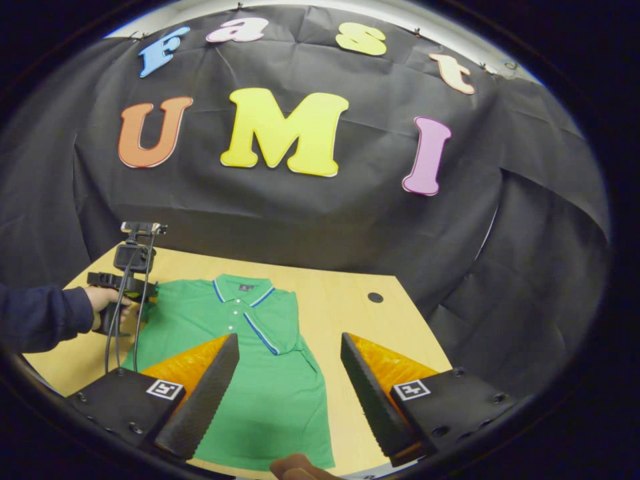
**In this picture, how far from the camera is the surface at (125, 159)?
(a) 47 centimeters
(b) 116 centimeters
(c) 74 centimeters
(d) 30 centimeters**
(a) 47 centimeters

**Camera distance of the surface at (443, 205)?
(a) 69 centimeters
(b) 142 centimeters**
(a) 69 centimeters

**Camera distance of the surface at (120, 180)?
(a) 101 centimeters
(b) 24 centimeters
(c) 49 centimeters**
(c) 49 centimeters

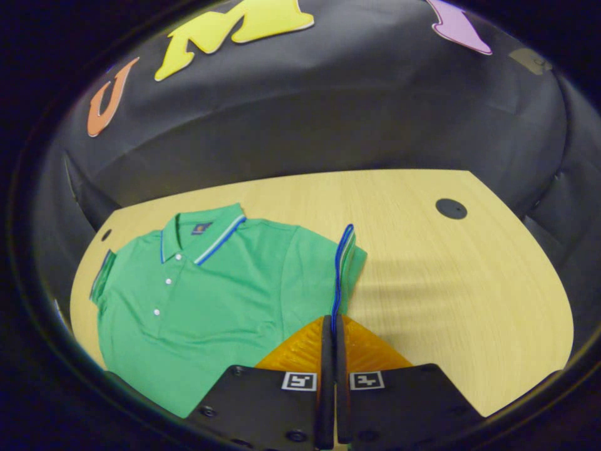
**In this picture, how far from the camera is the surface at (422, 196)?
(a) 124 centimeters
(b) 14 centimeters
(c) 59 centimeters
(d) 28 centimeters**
(d) 28 centimeters

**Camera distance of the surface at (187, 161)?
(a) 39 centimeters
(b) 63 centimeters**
(a) 39 centimeters

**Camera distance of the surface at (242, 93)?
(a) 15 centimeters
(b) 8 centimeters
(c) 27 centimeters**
(c) 27 centimeters

